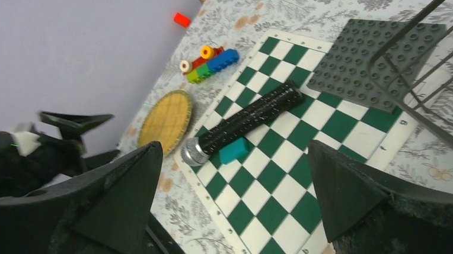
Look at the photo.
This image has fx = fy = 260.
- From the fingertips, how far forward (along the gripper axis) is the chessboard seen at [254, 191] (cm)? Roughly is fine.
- It's 7 cm.
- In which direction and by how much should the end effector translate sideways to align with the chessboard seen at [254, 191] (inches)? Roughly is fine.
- Roughly 1 in right.
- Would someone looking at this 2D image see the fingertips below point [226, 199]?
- No.
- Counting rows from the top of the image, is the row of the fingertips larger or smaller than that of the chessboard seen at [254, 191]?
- The row number is smaller for the fingertips.
